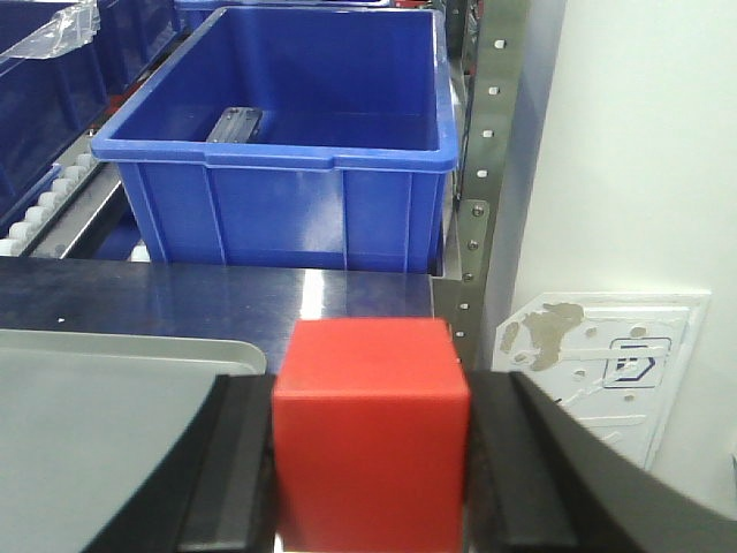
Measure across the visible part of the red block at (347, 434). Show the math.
Actual size ~ 3.3 cm
Edges: (273, 434), (466, 434)
Apparent size = 466 - 273 = 193 px
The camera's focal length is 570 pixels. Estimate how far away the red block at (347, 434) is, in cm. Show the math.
Distance = focal length * actual size / apparent size = 570 * 3.3 / 193 = 9.7 cm
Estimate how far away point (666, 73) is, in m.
0.693
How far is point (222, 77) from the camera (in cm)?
86.0
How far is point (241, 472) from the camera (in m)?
0.083
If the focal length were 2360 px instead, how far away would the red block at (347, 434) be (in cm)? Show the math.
Distance = focal length * actual size / apparent size = 2360 * 3.3 / 193 = 40.4 cm
